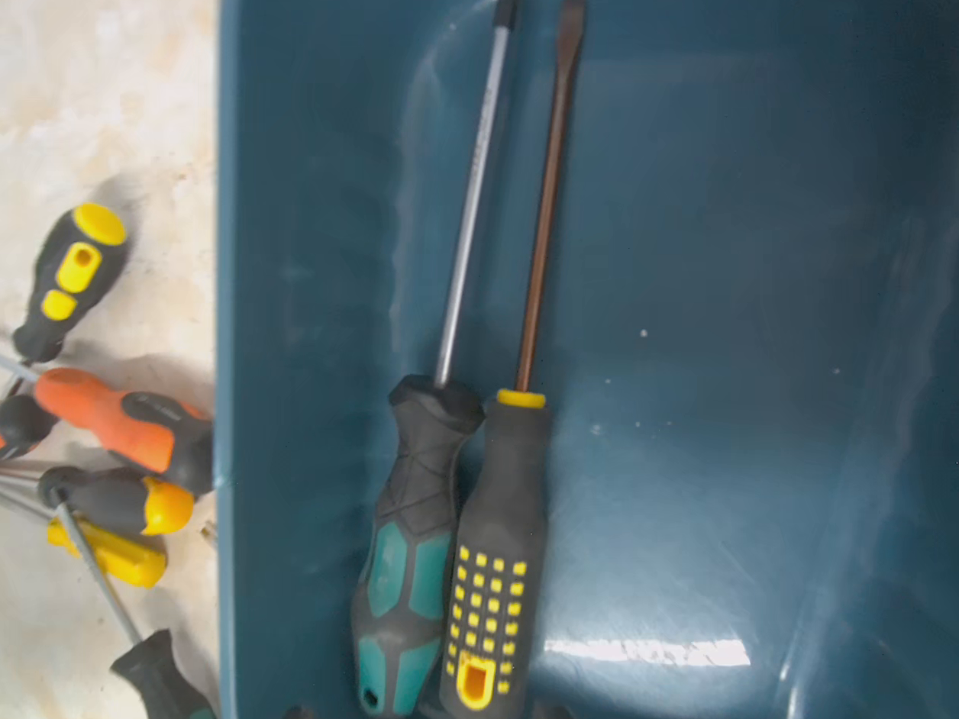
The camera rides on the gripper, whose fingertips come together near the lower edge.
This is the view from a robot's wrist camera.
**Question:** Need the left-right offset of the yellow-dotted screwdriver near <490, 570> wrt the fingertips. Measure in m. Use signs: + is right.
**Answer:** 0.017

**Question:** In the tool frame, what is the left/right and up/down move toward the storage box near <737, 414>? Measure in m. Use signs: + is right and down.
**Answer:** [0.079, -0.030]

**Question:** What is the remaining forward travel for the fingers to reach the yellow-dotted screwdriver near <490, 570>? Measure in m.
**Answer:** 0.048

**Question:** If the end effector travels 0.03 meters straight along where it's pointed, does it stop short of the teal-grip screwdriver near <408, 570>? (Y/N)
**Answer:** Y

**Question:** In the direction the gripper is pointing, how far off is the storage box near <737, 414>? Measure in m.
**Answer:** 0.058

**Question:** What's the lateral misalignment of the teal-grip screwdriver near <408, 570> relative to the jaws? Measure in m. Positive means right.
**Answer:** -0.007

